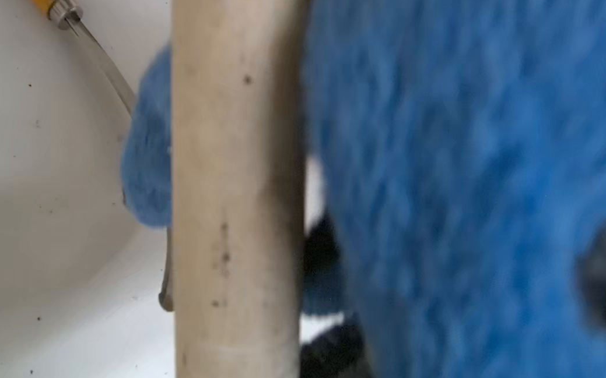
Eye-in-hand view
sensor-to-point (118, 324) distance:
17 centimetres
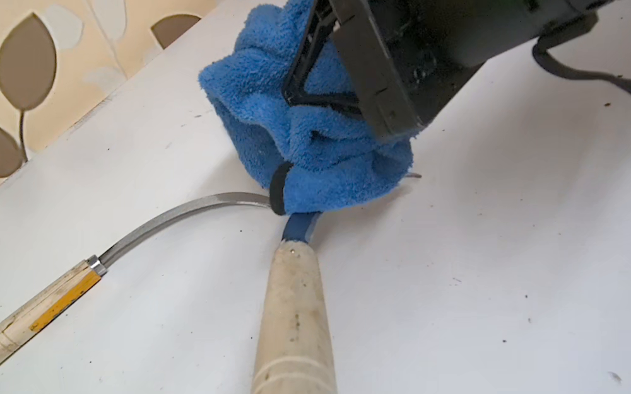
sensor-to-point (245, 207) distance:
36 centimetres
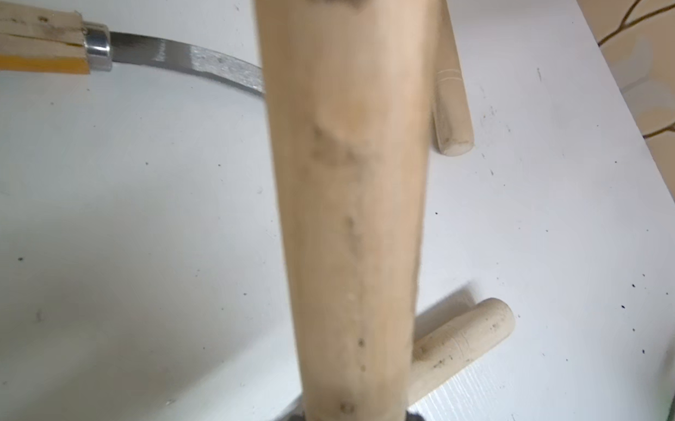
sensor-to-point (659, 41) distance:
46 centimetres
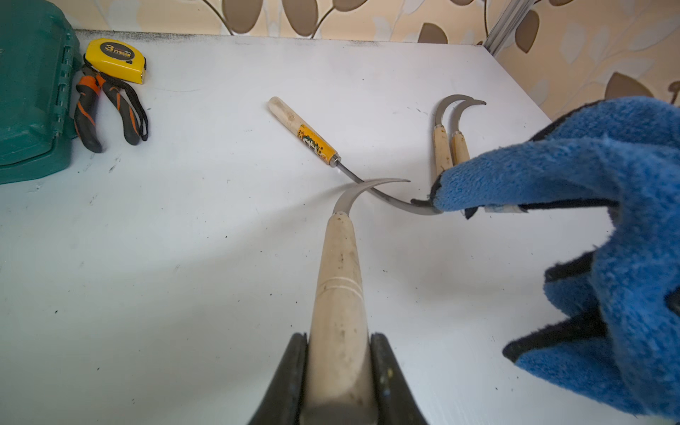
sensor-to-point (232, 114) distance:
34 centimetres
